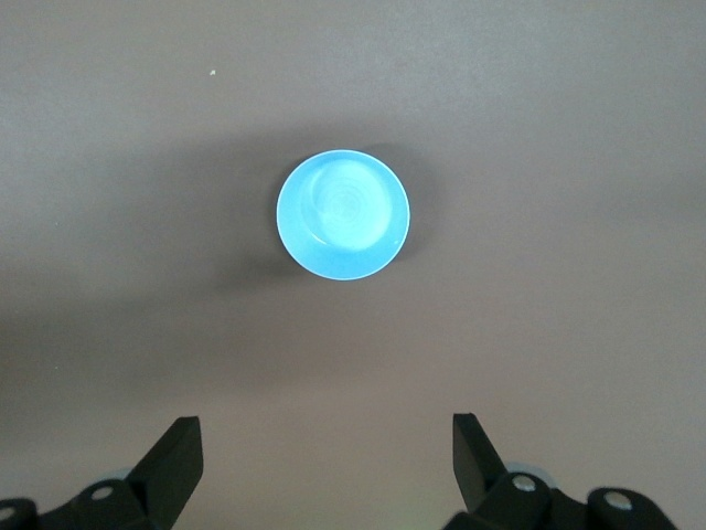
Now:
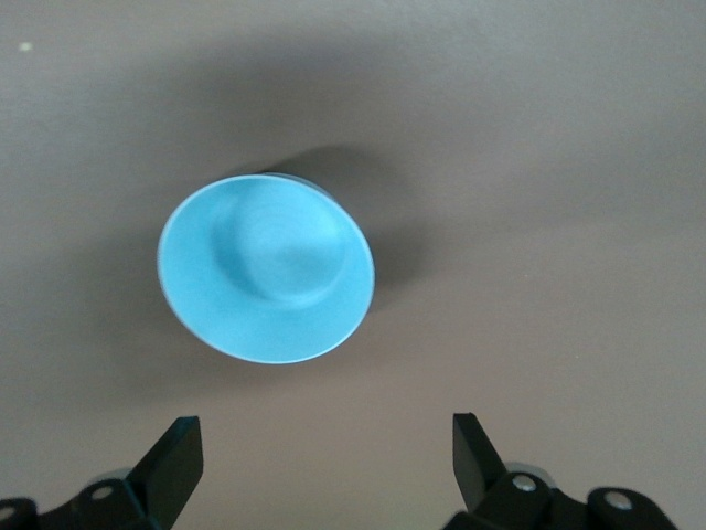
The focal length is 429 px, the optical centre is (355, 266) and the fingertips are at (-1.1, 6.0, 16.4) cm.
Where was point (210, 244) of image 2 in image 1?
[301, 200]
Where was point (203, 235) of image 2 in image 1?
[299, 193]
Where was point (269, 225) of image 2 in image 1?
[341, 192]
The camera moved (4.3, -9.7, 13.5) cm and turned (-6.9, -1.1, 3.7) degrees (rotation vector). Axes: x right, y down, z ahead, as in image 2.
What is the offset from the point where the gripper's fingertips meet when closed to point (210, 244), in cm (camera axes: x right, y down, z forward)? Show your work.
Match in image 1: (301, 200)
Lens distortion: small
With the camera's turn undone = (301, 200) rotated by (6.9, 1.1, -3.7) degrees = (302, 150)
Parallax in y = 150 - 244 = -94 px
Pixels from centre = 150 - 266 = -116 px
Depth = (focal length · move down - pixels from centre · move ahead) / parallax = (429 · (-9.7) - (-116) · 13.5) / (-94) = (-4161.3 - (-1566)) / (-94) = -2595.3 / (-94) = 27.6 cm
Right of the camera = (x - centre x) · depth / focal length = (210 - 355) · 27.6 / 429 = -9.3 cm
Down from the camera = (y - centre y) · depth / focal length = (244 - 266) · 27.6 / 429 = -1.4 cm
Offset = (right, down, depth) - fingertips = (-9.3, -1.4, 27.6) - (-1.1, 6.0, 16.4) = (-8.2, -7.4, 11.2) cm
Between the fingers? no
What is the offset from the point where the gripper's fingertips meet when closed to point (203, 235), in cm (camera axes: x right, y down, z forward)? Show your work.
Match in image 1: (299, 193)
Lens distortion: small
With the camera's turn undone = (299, 193) rotated by (6.9, 1.1, -3.7) degrees = (300, 142)
Parallax in x = 300 - 203 = 97 px
Pixels from centre = 300 - 355 = -55 px
Depth = (focal length · move right - pixels from centre · move ahead) / parallax = (429 · 4.3 - (-55) · 13.5) / 97 = (1844.7 - (-742.5)) / 97 = 2587.2 / 97 = 26.7 cm
Right of the camera = (x - centre x) · depth / focal length = (203 - 355) · 26.7 / 429 = -9.5 cm
Down from the camera = (y - centre y) · depth / focal length = (235 - 266) · 26.7 / 429 = -1.9 cm
Offset = (right, down, depth) - fingertips = (-9.5, -1.9, 26.7) - (-1.1, 6.0, 16.4) = (-8.4, -7.9, 10.3) cm
Between the fingers? no
